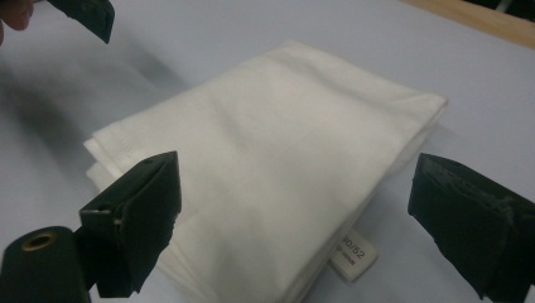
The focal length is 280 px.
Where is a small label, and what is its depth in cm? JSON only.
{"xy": [352, 253], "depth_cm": 13.7}
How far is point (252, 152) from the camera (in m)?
0.145
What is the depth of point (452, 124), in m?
0.189
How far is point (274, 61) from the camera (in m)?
0.192
